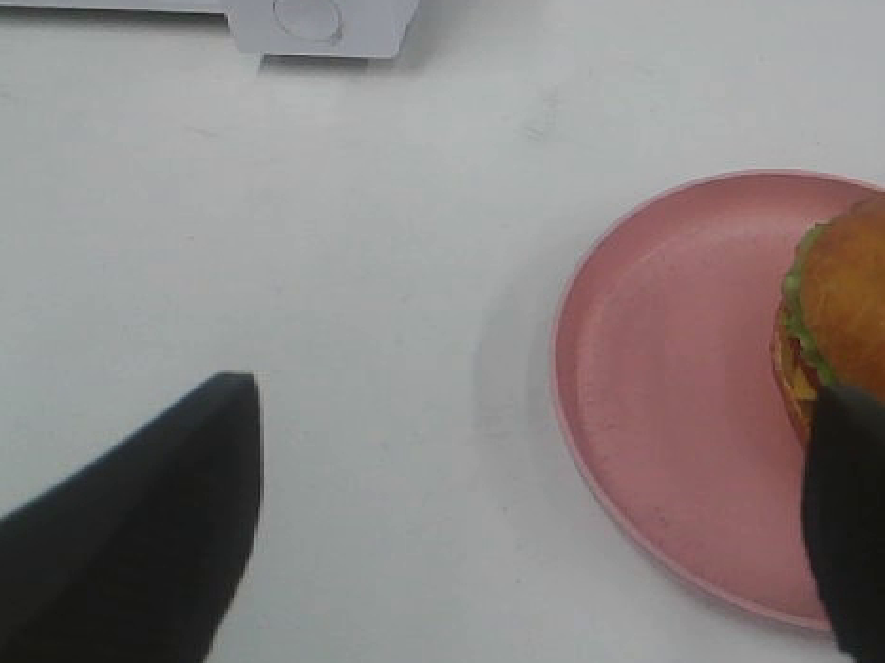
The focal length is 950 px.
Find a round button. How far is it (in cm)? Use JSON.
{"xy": [308, 16], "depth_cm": 51.2}
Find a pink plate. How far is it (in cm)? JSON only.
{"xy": [680, 437], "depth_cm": 36.7}
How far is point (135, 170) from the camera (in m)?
0.489
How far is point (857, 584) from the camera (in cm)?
10.6
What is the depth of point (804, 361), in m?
0.337
